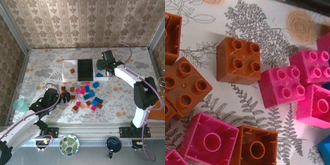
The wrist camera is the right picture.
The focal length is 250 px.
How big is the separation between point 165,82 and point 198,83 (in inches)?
0.90

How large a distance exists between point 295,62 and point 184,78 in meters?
0.12

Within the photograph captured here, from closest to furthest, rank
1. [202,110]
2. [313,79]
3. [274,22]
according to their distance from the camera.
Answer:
[202,110] < [313,79] < [274,22]

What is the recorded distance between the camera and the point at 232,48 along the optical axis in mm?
197

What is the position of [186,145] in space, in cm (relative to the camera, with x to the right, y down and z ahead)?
(-4.0, 4.1, 15.9)

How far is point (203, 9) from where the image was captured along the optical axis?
0.729 ft

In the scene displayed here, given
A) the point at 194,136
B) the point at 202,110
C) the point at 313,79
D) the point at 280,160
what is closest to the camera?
the point at 194,136

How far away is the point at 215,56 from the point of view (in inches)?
8.42

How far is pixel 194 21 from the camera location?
21.4 centimetres

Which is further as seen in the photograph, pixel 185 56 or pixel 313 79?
pixel 313 79

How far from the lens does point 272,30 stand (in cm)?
25.5

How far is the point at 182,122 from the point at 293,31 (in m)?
0.15

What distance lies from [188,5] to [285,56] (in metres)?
0.10

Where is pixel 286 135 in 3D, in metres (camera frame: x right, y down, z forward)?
(0.035, 0.048, 0.227)

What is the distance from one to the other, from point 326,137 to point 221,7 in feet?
0.52

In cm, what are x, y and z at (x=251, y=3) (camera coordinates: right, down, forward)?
(0.3, -7.6, 25.2)

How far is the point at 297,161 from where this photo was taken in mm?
224

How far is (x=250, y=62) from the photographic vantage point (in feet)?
0.68

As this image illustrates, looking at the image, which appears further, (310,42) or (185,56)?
(310,42)

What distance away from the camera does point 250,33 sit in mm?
241

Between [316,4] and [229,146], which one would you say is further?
[316,4]

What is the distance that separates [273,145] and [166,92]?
89 mm

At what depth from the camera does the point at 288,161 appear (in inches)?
8.64
